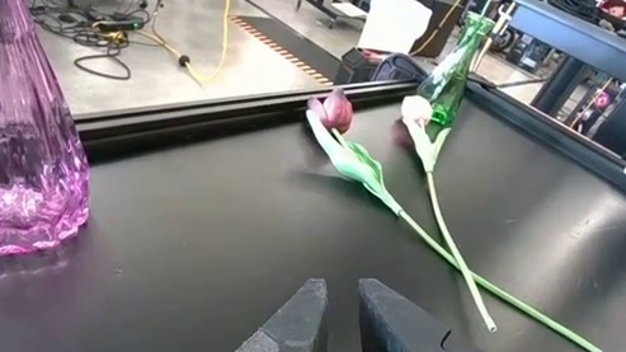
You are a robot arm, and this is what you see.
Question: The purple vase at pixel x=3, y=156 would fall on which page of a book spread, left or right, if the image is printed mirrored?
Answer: Right

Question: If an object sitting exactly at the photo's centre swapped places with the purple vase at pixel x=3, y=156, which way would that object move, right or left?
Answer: Left

